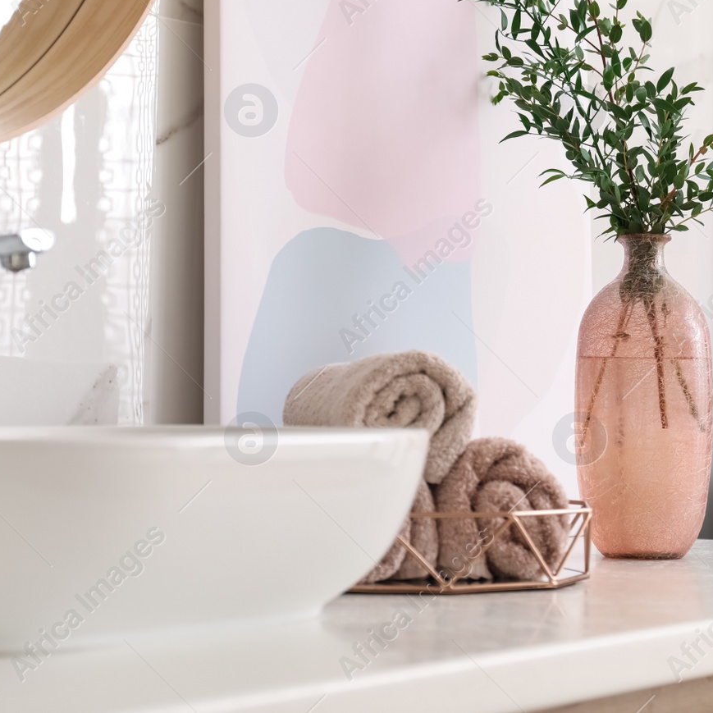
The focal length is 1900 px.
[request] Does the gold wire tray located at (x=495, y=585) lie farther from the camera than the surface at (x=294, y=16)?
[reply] no
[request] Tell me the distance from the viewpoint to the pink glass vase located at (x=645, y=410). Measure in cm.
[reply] Maybe 169.3 centimeters.
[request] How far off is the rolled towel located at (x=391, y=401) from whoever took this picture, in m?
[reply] Approximately 1.444 meters.
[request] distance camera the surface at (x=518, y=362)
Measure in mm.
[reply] Its depth is about 1894 millimeters.
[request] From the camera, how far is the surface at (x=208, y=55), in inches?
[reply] It's roughly 65.3 inches from the lens.
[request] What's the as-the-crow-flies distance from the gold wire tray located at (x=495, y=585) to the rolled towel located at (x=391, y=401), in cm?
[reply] About 16.2 centimeters.
